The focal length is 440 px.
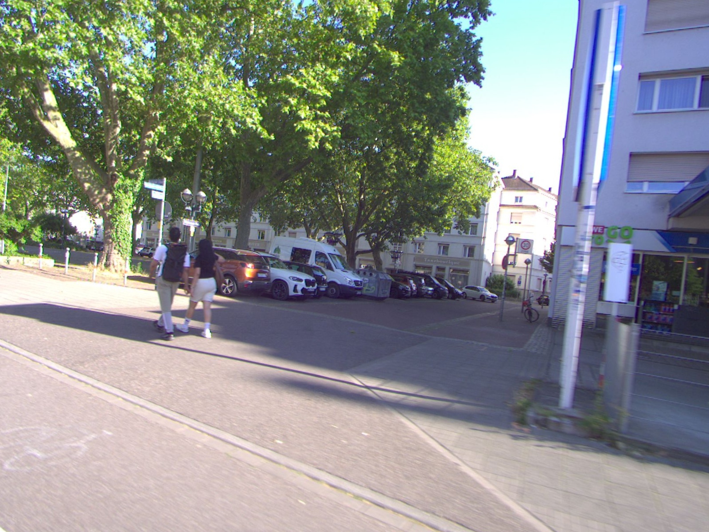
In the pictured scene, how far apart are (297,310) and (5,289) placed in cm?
799

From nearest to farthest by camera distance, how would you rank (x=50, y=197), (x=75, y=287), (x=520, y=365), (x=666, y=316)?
(x=520, y=365), (x=75, y=287), (x=666, y=316), (x=50, y=197)

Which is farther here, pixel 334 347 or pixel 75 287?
pixel 75 287

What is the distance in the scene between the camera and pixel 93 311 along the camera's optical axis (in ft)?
29.8

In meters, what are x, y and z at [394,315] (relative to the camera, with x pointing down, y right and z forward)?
(1.78, 1.46, 16.28)

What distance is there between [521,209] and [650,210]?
5231cm

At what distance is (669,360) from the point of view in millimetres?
12473

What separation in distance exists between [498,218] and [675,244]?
5335 cm

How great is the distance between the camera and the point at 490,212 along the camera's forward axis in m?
61.2

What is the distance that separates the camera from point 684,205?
46.3 feet

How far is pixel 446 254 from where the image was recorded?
62.3 m

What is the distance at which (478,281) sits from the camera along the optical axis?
196ft

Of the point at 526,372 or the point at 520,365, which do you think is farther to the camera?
the point at 520,365

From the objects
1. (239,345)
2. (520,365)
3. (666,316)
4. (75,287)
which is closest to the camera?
(239,345)

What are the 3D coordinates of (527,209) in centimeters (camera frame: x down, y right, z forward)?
(-788, 2537, 6608)

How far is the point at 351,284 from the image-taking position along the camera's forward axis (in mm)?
21236

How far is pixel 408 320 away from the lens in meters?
15.3

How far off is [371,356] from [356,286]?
13883mm

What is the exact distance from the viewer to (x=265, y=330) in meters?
9.08

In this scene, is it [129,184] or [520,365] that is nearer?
[520,365]

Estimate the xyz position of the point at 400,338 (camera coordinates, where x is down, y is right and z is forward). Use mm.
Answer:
(1637, 1080, 10358)

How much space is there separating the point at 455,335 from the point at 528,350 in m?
2.51

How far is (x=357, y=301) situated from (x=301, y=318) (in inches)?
435
